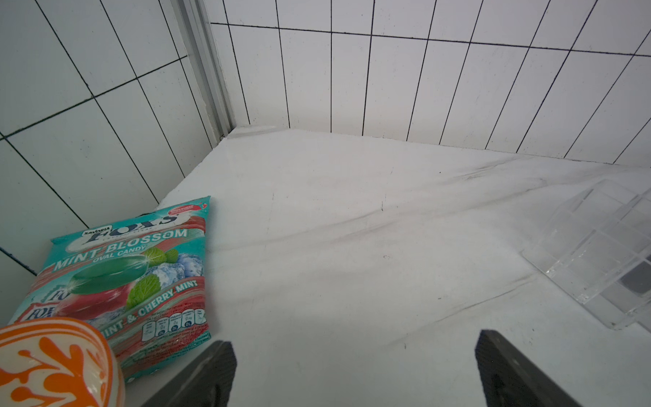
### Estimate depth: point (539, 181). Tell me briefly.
Point (539, 181) is at a depth of 31.4 cm.

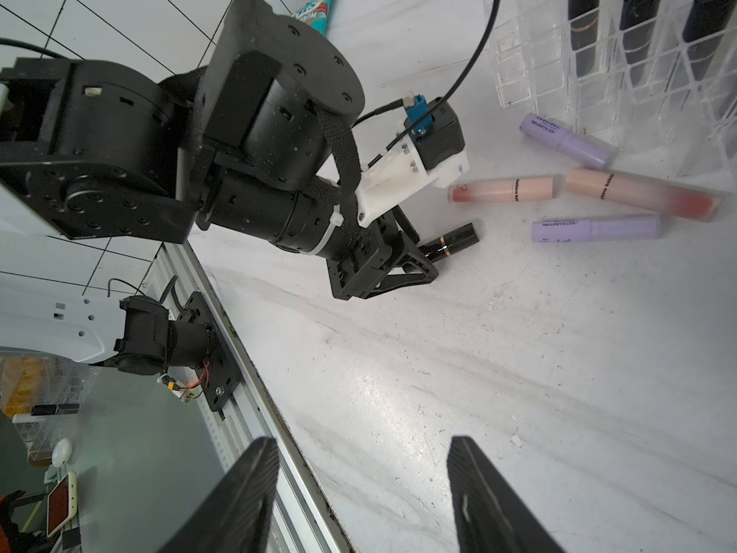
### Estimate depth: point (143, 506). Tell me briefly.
Point (143, 506) is at a depth of 49.5 cm.

